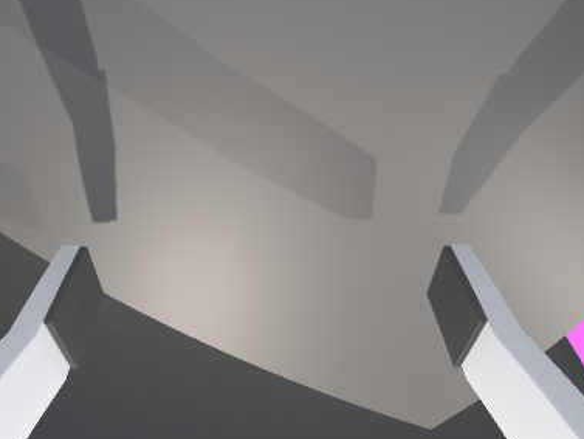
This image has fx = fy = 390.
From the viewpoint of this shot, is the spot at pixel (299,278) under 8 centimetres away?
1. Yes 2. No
2. No

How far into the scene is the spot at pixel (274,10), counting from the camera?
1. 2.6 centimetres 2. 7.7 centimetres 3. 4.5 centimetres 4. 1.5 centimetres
2. 7.7 centimetres

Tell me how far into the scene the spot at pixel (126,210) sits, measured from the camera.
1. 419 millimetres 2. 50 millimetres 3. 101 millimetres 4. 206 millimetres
3. 101 millimetres

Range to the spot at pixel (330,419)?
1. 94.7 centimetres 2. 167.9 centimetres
2. 167.9 centimetres

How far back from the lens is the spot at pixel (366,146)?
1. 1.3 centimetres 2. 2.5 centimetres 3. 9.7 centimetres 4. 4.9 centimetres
3. 9.7 centimetres

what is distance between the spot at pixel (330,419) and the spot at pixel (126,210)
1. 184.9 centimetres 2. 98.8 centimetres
1. 184.9 centimetres

